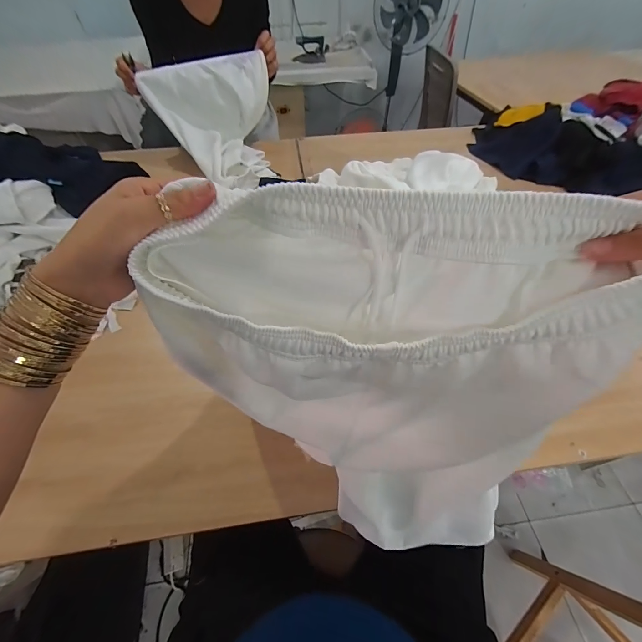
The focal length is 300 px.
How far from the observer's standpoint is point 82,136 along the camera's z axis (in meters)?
1.499

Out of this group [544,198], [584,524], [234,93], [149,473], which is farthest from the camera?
[584,524]

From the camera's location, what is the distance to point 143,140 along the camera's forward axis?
158.8 centimetres

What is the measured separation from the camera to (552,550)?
0.984 meters

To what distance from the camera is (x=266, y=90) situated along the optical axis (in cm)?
92.9

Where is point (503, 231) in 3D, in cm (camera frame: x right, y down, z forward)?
(12.0, -5.9, 19.5)

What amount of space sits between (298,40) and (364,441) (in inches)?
82.32

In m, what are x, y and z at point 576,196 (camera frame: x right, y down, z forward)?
(0.154, -0.075, 0.178)

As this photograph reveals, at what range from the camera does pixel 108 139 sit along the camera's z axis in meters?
1.524

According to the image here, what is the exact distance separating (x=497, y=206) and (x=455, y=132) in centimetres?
123.3

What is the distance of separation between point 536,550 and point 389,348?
1.238m

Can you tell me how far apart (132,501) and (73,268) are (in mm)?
399

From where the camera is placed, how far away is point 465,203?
0.627 feet

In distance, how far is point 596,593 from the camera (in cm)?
67.8

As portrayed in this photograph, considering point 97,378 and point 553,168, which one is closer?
point 97,378

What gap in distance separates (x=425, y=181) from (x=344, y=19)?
2137 millimetres

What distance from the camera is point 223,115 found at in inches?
35.77

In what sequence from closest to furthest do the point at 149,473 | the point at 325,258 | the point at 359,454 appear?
the point at 325,258 → the point at 359,454 → the point at 149,473

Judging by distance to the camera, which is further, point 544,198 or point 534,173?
point 534,173

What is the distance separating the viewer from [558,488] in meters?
1.011

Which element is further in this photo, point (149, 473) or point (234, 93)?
point (234, 93)

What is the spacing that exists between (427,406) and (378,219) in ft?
0.627

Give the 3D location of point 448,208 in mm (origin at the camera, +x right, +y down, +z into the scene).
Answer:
(84, -74, 194)
